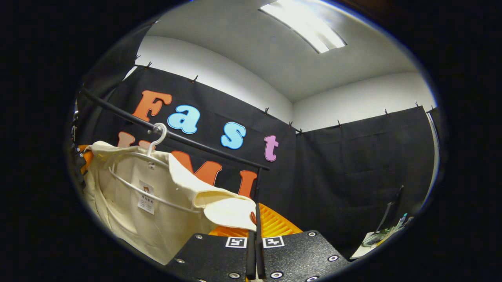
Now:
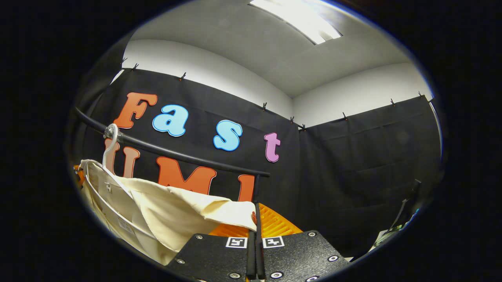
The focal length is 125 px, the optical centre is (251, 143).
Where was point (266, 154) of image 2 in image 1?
[265, 154]
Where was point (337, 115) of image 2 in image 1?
[332, 122]
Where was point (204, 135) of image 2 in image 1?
[212, 134]
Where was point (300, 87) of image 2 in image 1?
[301, 93]
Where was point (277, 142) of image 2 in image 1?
[276, 144]
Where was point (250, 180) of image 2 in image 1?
[250, 176]
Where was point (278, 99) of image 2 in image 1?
[279, 104]
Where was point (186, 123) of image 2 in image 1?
[198, 123]
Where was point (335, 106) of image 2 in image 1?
[332, 113]
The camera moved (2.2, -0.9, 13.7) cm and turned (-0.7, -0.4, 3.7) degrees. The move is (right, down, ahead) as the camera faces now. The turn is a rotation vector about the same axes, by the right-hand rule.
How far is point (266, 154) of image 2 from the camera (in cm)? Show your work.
In image 1: (265, 154)
Lens distortion: small
With the camera's turn undone = (265, 154) rotated by (0.7, 0.4, -3.7) degrees = (267, 152)
Parallax in y = 152 − 154 = -2 px, too small to triangulate
Estimated depth ≈ 98.9 cm
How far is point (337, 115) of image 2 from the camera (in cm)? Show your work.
In image 1: (332, 122)
Lens distortion: too large to triangulate
Estimated depth ≈ 162.8 cm
